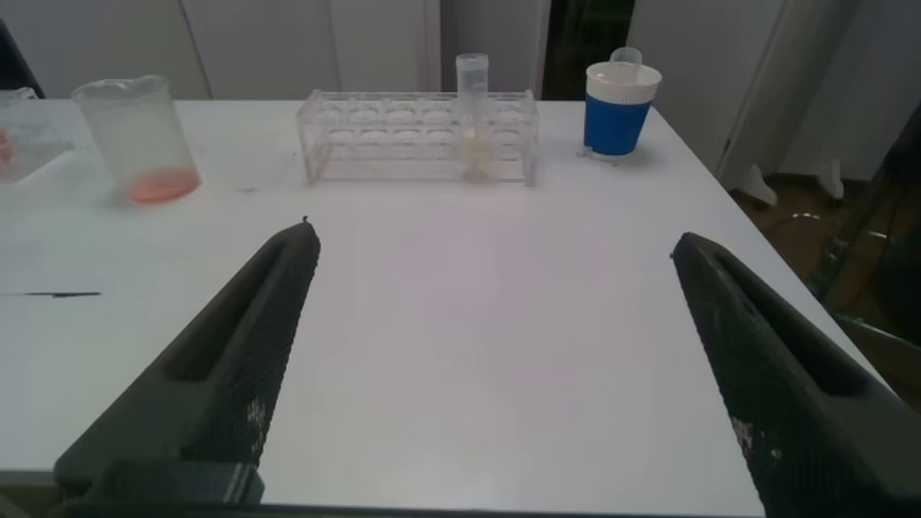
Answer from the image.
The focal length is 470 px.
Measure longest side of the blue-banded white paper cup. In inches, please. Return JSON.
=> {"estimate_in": 4.6}
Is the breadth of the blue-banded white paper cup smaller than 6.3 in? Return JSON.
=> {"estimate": true}
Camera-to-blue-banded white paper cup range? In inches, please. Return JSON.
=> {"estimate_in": 18.4}
